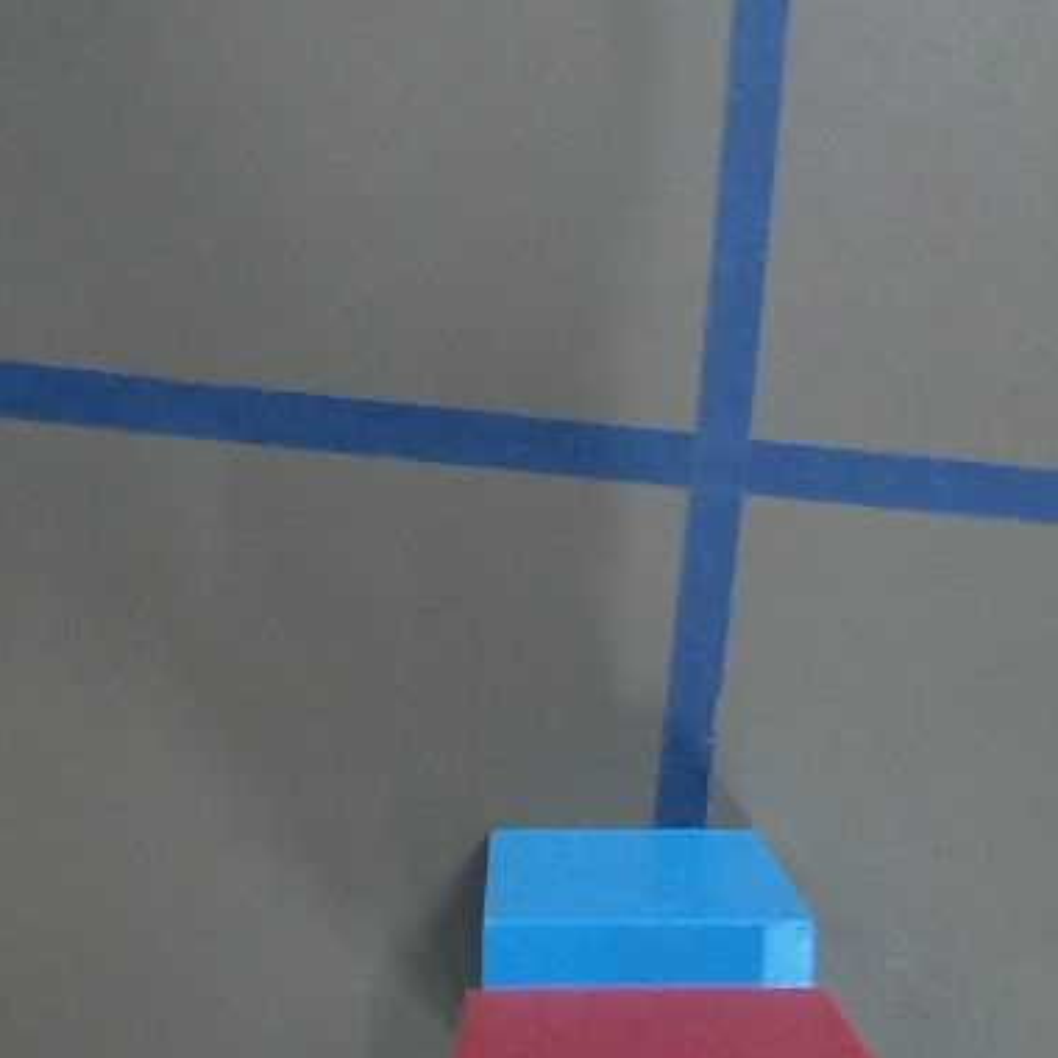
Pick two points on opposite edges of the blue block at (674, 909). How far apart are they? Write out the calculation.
True size ≈ 4.9 cm
Endpoints: (485, 909), (806, 909)
Size in the image = 806 − 485 = 321 px
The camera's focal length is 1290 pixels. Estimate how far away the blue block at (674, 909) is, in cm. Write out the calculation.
Distance from the camera = focal length × true size / size in the image = 1290 × 4.9 / 321 = 19.7 cm
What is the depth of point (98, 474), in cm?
22.9
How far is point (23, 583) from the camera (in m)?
0.230
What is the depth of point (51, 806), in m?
0.235
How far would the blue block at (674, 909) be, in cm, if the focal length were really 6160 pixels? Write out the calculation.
Distance from the camera = focal length × true size / size in the image = 6160 × 4.9 / 321 = 94.0 cm
